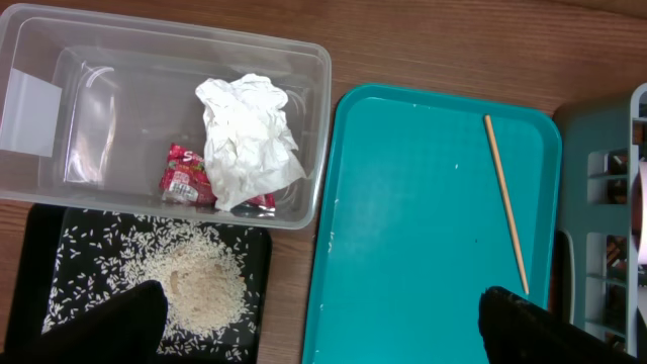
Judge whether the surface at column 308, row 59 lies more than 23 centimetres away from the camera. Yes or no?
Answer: yes
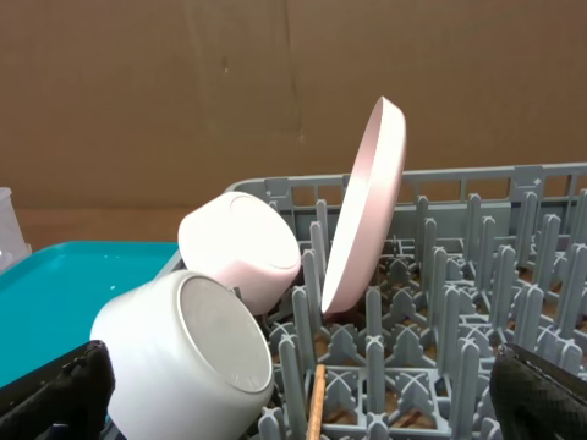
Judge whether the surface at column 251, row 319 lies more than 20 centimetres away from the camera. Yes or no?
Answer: yes
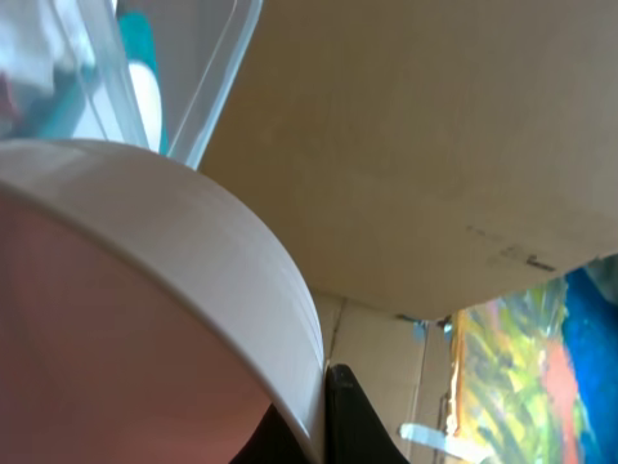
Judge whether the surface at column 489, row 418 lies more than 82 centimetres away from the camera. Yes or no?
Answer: yes
